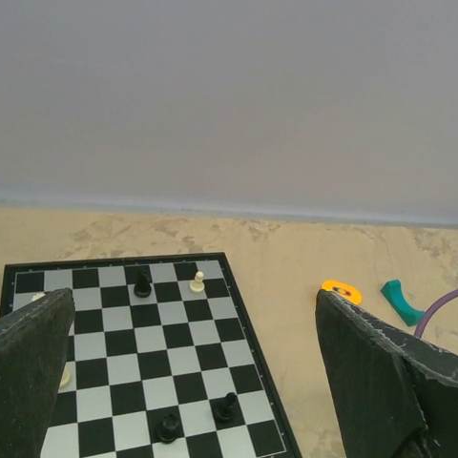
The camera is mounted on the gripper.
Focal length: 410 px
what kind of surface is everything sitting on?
it's all on a tan, slightly mottled surface in front of a plain pale wall.

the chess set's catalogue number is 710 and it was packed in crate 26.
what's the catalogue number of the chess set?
it's 710

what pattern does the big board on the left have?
it has a checkered pattern of black and white squares.

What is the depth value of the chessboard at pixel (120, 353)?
Approx. 488 millimeters

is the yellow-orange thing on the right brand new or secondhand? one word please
unknown

